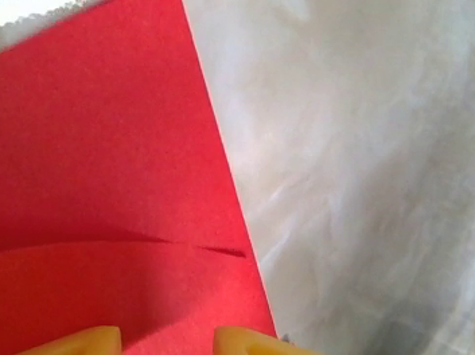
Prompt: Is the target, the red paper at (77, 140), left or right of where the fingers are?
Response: left

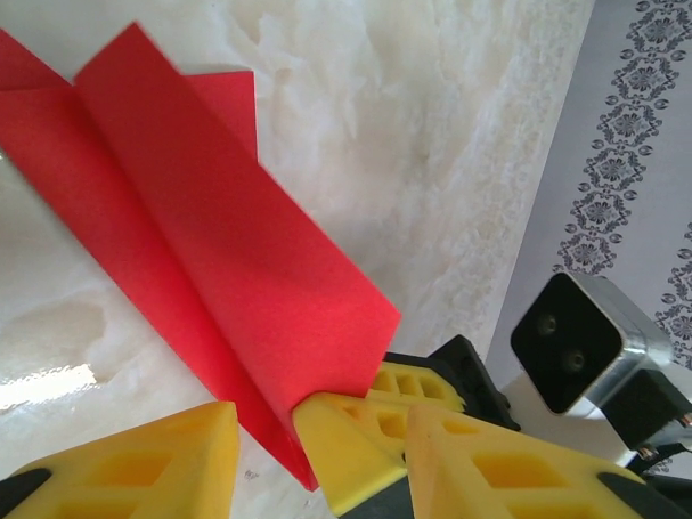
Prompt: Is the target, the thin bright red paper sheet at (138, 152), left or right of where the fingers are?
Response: left

